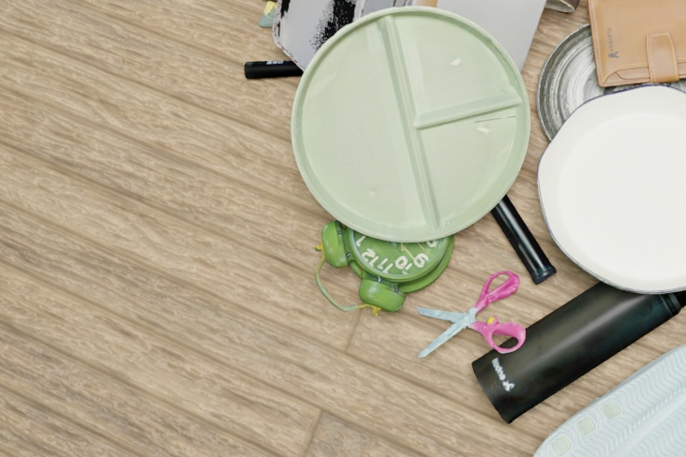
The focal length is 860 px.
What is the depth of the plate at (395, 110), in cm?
82.4
